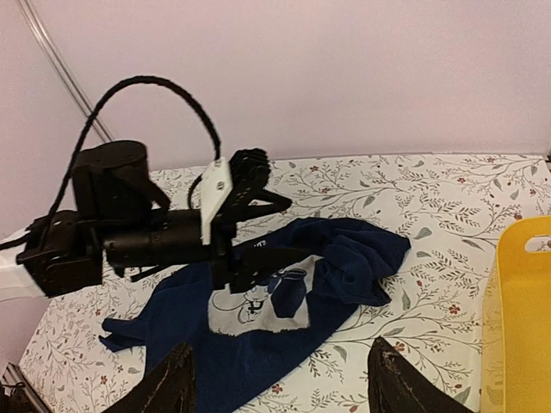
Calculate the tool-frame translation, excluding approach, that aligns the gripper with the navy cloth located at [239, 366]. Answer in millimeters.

53 mm left, then 269 mm down

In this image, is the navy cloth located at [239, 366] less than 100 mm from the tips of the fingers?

no

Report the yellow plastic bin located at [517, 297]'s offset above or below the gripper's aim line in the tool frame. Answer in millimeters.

145 mm down

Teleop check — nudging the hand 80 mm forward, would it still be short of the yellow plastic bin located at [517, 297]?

yes

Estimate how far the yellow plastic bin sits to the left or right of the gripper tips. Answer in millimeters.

319 mm right

